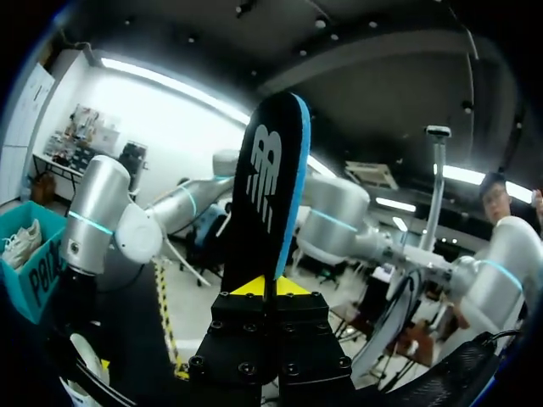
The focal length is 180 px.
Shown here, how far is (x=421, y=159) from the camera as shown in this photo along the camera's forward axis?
2691 mm

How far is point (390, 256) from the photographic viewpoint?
518mm

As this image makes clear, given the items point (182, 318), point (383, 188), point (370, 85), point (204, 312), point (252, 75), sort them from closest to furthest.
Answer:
point (182, 318) → point (204, 312) → point (370, 85) → point (252, 75) → point (383, 188)

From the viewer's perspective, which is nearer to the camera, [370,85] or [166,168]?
[370,85]

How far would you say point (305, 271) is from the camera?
4.020 metres

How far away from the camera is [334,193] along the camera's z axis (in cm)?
36.9

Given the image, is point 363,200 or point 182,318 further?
point 182,318

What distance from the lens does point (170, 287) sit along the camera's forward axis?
1.600m

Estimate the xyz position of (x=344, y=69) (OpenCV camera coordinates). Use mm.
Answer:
(1008, -1956, 1789)

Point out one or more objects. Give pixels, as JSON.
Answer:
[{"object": "insole", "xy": [271, 186]}]

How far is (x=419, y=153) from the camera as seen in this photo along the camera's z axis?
8.398ft

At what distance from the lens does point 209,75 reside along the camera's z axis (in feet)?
7.254

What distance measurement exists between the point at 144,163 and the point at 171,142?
0.565m

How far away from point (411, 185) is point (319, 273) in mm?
3007

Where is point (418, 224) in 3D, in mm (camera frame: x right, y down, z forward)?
(4414, 473, 4091)

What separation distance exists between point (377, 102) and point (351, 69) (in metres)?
0.720

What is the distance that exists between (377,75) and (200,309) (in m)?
3.542

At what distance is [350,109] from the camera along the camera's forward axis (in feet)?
8.600
